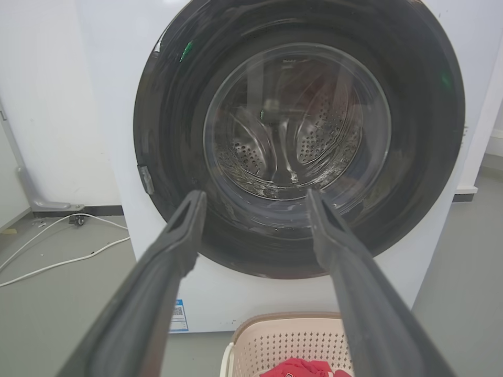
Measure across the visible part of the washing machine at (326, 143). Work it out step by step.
Real size: about 55.1 cm
Endpoints: (115, 171), (465, 125)
Size in the image = sqrt((465 - 115)^2 + (171 - 125)^2) = 353 px
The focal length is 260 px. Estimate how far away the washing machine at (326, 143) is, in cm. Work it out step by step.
Distance = focal length * real size / size in the image = 260 * 55.1 / 353 = 40.6 cm
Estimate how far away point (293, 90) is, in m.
0.42
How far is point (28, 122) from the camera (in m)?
0.94
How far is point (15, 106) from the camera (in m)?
0.91
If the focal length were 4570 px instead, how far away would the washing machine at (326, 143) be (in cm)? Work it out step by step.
Distance = focal length * real size / size in the image = 4570 * 55.1 / 353 = 713.3 cm
